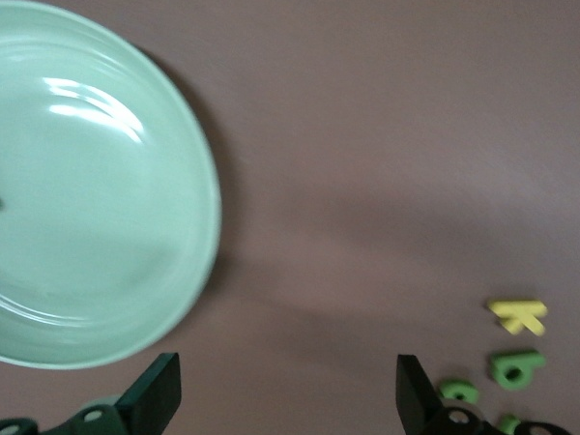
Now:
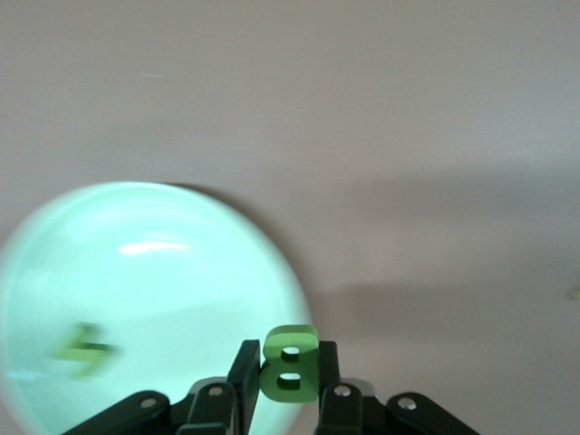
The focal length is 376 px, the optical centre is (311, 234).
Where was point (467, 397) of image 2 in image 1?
[355, 369]
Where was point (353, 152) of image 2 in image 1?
[336, 90]
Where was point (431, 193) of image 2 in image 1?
[396, 163]
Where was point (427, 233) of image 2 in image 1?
[378, 201]
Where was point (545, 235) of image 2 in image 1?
[483, 243]
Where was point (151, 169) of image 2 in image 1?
[110, 19]
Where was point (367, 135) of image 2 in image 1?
[357, 79]
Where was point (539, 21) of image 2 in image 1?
[561, 33]
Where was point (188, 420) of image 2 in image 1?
on the gripper
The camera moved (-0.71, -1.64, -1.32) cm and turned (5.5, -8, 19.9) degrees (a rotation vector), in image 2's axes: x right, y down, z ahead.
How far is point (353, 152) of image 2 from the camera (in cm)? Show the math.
In image 1: (336, 90)
Lens distortion: small
With the camera's turn undone = (336, 90) rotated by (-5.5, 8, -19.9) degrees = (343, 119)
Disparity in y = 119 - 152 = -33 px
Pixels from centre = 119 - 234 = -115 px
Depth = (focal length × move down - pixels from centre × move ahead) / disparity = (376 × (-1.64) - (-115) × (-1.32)) / (-33) = (-616.64 - 151.8) / (-33) = -768.44 / (-33) = 23.3 cm
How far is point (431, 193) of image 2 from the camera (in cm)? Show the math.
In image 1: (396, 163)
Lens distortion: small
With the camera's turn undone = (396, 163) rotated by (-5.5, 8, -19.9) degrees = (426, 163)
Disparity in y = 163 - 193 = -30 px
Pixels from centre = 163 - 234 = -71 px
Depth = (focal length × move down - pixels from centre × move ahead) / disparity = (376 × (-1.64) - (-71) × (-1.32)) / (-30) = (-616.64 - 93.72) / (-30) = -710.36 / (-30) = 23.7 cm
